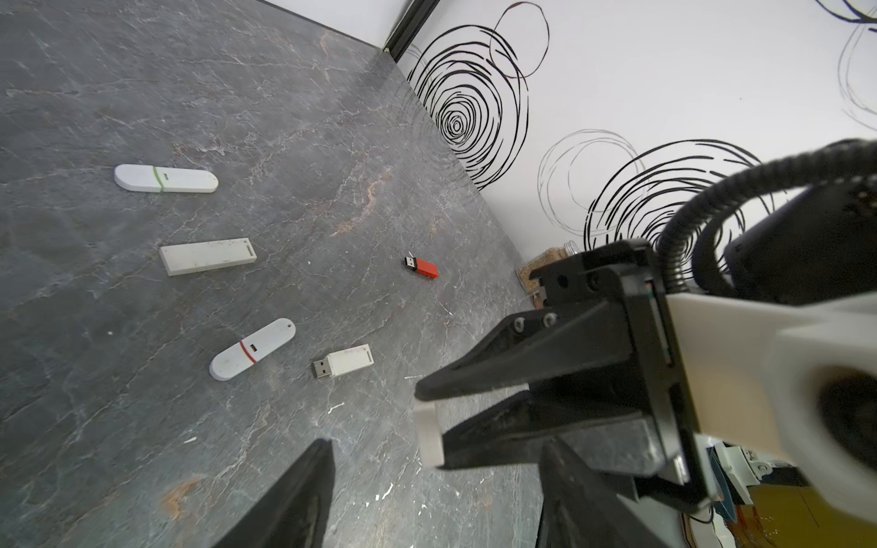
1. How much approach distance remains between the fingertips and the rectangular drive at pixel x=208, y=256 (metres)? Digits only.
0.140
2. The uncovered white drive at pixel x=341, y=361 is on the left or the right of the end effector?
left
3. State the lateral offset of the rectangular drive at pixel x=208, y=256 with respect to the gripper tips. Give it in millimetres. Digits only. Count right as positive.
-162
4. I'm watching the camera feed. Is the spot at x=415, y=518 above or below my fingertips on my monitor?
below
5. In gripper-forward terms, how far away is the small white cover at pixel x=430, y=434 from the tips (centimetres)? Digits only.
0.8
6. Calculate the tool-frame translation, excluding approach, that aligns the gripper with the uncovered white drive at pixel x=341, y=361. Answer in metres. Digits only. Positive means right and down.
-0.078, 0.087
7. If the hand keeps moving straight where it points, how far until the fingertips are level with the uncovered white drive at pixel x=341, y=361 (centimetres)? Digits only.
13.6
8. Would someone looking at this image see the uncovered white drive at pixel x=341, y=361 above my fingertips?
yes
